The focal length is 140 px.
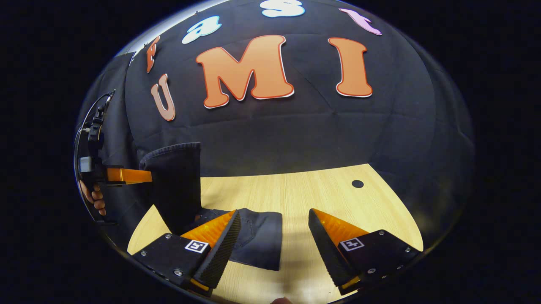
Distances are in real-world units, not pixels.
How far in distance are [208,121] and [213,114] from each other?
0.154 ft

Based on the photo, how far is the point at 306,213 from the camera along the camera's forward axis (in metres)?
0.418

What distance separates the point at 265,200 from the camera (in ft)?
1.652

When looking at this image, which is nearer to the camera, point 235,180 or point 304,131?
point 304,131

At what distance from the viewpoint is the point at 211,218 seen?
1.325 ft

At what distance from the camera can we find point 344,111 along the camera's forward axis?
451 millimetres

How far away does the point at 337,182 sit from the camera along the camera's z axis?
0.536 metres

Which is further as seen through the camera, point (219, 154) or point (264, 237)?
point (219, 154)

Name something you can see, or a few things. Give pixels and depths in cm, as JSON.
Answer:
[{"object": "light wooden table", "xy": [321, 194], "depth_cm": 49.0}, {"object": "jeans", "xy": [260, 242], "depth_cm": 31.0}]

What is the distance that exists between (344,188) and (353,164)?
0.200 m

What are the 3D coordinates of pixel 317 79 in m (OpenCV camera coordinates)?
(0.161, -0.303, 0.389)

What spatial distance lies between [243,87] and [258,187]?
47.1 centimetres

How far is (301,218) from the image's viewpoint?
1.315 ft

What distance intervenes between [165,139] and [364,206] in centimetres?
105.8

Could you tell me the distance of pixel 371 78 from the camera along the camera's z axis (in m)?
0.336

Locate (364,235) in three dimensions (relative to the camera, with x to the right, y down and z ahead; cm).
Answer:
(6.8, 6.7, 6.4)

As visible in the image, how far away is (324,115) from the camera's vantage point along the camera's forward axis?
0.473m

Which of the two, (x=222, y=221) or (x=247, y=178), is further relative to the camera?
(x=247, y=178)
